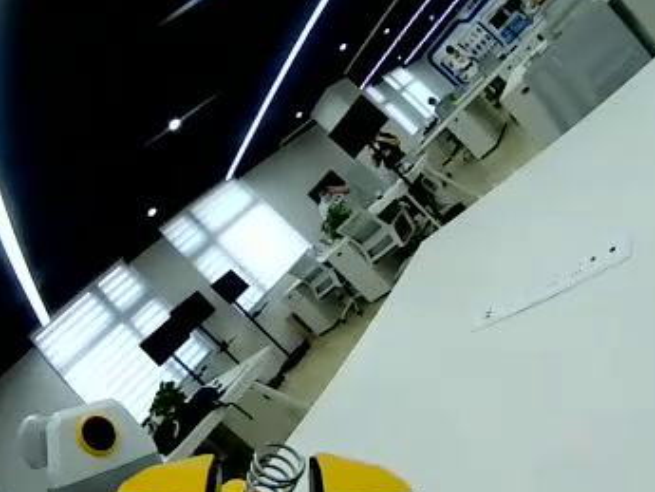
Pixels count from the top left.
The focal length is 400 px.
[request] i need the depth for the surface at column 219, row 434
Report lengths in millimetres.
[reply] Approx. 2891 millimetres.
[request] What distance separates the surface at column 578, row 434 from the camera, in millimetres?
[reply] Approx. 279 millimetres.
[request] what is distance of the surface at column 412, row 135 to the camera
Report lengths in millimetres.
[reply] Approx. 5804 millimetres.
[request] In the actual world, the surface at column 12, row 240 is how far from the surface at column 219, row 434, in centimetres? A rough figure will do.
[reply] Approx. 226 centimetres.
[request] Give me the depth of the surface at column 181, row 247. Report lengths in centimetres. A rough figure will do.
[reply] Approx. 506 centimetres.
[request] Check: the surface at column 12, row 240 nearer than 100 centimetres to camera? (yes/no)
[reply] No.
